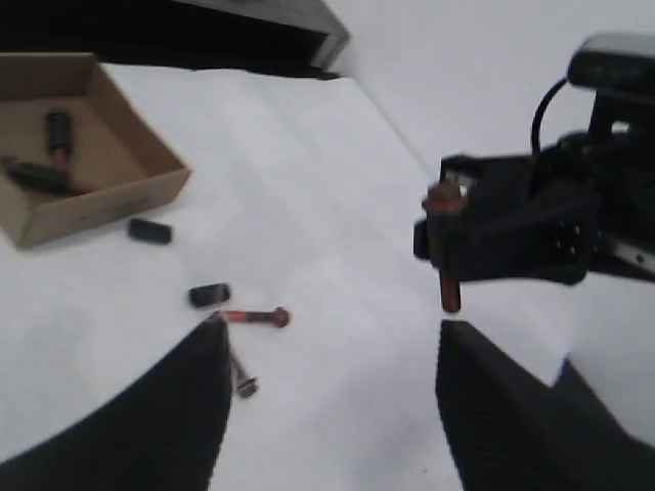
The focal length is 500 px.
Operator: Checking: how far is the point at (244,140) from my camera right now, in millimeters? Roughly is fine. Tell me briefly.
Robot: Close to 596 millimeters.
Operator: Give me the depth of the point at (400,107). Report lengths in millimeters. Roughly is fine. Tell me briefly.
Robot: 884 millimeters.
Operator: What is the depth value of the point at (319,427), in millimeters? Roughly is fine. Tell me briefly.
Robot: 432 millimeters, roughly.
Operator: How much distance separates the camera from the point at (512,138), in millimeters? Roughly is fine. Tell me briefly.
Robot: Depth: 779 millimeters.
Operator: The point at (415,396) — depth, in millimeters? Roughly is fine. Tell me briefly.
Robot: Its depth is about 522 millimeters.
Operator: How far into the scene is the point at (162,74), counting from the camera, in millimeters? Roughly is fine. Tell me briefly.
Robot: 573 millimeters, roughly.
